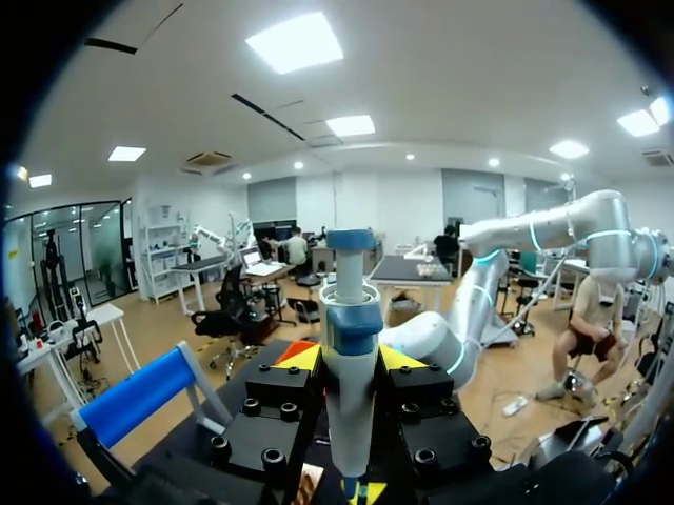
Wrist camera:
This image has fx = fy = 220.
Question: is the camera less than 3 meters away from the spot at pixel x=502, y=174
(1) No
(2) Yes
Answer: (1)

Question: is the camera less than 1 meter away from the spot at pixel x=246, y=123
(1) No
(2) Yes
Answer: (1)

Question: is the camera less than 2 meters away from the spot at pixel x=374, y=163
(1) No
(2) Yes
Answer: (1)

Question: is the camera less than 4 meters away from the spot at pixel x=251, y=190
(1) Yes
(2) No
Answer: (2)

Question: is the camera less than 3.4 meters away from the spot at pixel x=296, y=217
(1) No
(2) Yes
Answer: (1)

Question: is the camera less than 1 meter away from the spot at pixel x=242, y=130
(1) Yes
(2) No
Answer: (2)

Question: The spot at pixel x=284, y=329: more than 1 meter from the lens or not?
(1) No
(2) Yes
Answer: (2)

